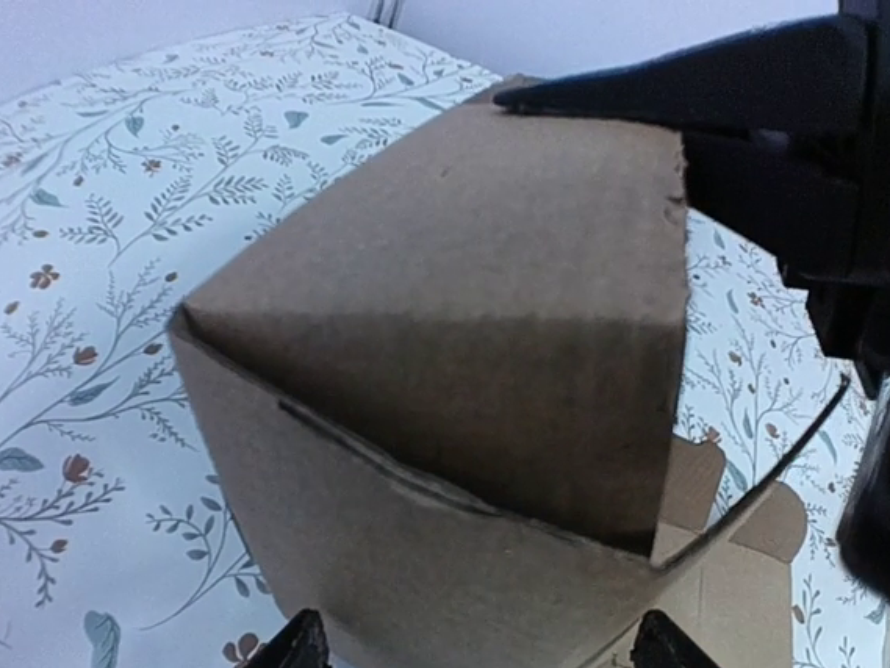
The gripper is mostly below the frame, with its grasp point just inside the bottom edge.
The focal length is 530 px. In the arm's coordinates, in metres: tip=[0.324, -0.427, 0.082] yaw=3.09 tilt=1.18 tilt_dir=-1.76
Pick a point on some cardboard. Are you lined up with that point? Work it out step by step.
Cardboard: pixel (430, 374)
Where the gripper would land if lowered straight down: (482, 643)
Offset right in the image ≈ -0.025 m
Offset up in the image ≈ 0.013 m
Image right, in the arm's axes = (cos(yaw), sin(yaw)) = (cos(3.09), sin(3.09)) = (-0.999, 0.052)
Image up, in the arm's axes = (-sin(yaw), cos(yaw)) = (-0.052, -0.999)
Move = offset right × image right + offset up × image up = -0.025 × (-0.999, 0.052) + 0.013 × (-0.052, -0.999) = (0.024, -0.014) m
Target = tip + move = (0.324, -0.427) + (0.024, -0.014) = (0.348, -0.441) m
Distance to move = √(0.024² + (-0.014)²) = 0.028 m
Lined up (within 0.02 m)? 0.028 ≥ 0.02, so no
